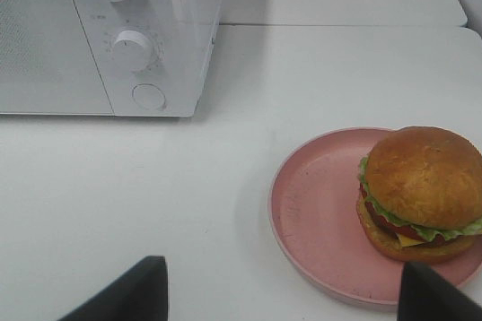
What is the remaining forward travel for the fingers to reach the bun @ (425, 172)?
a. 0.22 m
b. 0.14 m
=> a
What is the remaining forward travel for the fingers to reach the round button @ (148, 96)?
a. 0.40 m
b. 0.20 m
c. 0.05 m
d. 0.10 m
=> a
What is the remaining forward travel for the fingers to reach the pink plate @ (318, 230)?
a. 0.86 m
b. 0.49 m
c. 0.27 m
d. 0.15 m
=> c
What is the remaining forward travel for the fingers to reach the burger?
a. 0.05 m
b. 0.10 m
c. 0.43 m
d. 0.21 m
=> d
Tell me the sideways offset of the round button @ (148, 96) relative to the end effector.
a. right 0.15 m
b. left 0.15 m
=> b
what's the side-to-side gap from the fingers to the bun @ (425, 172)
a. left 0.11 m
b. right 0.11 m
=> b
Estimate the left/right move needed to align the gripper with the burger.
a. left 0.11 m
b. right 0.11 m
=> b
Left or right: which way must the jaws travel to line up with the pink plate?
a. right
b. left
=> a
